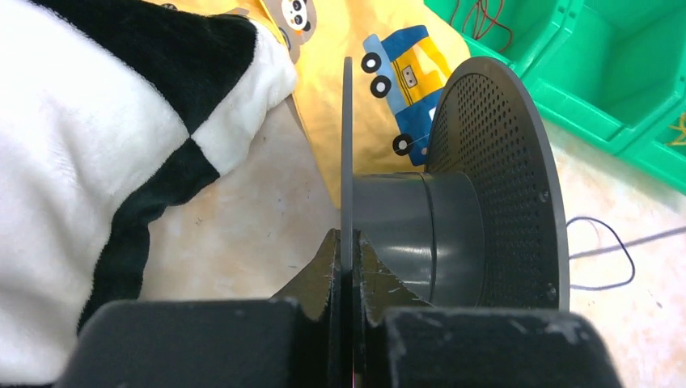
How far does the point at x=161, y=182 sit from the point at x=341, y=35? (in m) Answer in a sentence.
The estimated distance from the point at x=161, y=182 to the point at x=341, y=35 is 0.195 m.

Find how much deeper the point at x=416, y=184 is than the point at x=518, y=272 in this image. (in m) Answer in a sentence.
The distance from the camera to the point at x=416, y=184 exceeds that to the point at x=518, y=272 by 0.048 m.

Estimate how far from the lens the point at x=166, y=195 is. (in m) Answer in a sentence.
The point at x=166, y=195 is at a depth of 0.218 m.

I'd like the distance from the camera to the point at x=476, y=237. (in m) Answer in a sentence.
The z-distance from the camera to the point at x=476, y=237 is 0.160 m.

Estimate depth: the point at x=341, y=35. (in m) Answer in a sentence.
The distance between the lens and the point at x=341, y=35 is 0.304 m.

